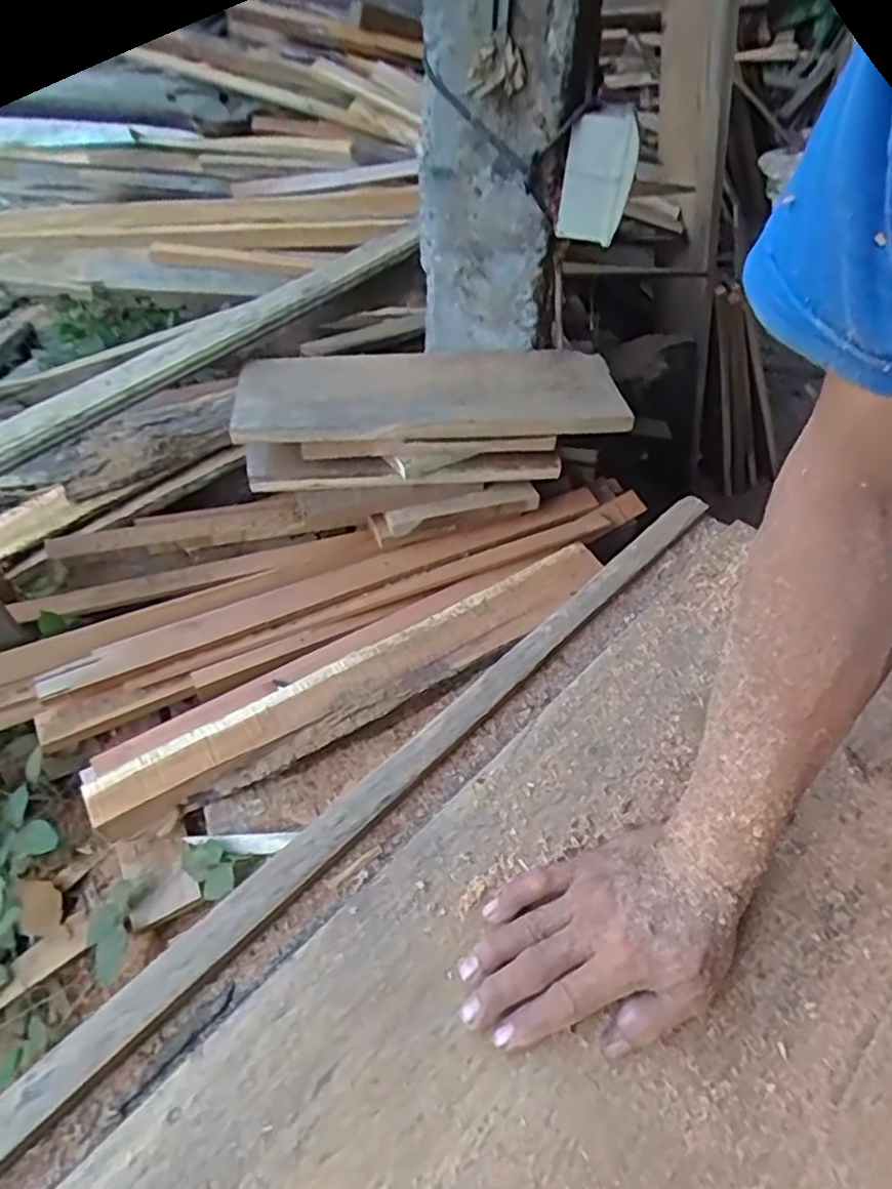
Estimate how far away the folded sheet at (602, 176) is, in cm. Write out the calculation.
Opposite edges: (611, 105), (588, 243)
True span: about 15.0 cm
Span in pixels = sqrt((611 - 588)^2 + (243 - 105)^2) = 140 px
Focal length: about 700 px
Distance from the camera = focal length * true span / span in pixels = 700 * 15.0 / 140 = 75.0 cm
